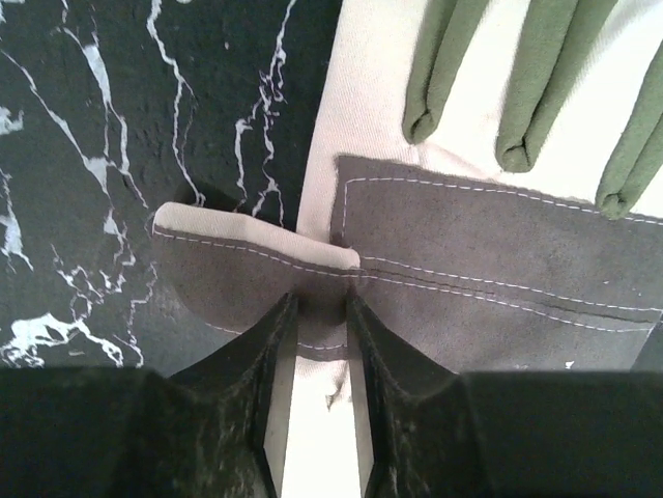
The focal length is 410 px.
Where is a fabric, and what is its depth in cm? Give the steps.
Position in the image: (452, 20)
Edges: (415, 57), (455, 74)
Size in pixels = √((455 − 415)² + (74 − 57)²) = 43 px
Physical size ≈ 1.3 cm
Depth = focal length × physical size / size in pixels = 410 × 1.3 / 43 = 12.4 cm
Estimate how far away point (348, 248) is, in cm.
14.4
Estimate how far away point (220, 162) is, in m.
0.137
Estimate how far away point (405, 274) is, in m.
0.146
